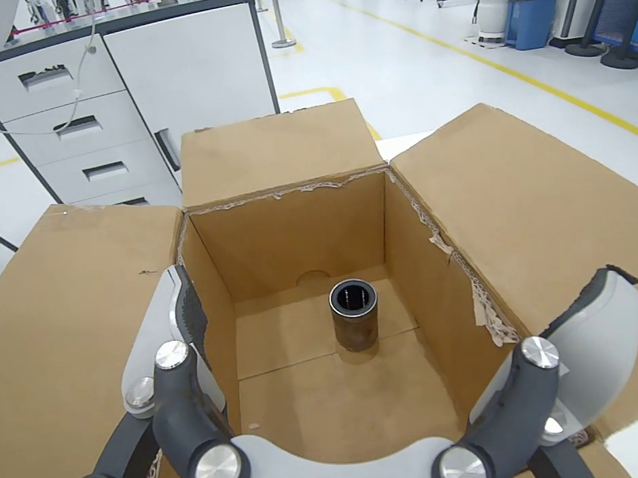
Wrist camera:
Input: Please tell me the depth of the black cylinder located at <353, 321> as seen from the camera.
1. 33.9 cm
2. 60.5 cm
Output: 1. 33.9 cm
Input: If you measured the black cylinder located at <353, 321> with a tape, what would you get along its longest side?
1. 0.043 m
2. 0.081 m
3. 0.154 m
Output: 2. 0.081 m
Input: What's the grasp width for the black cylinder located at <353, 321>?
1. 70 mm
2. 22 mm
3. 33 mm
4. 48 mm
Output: 4. 48 mm
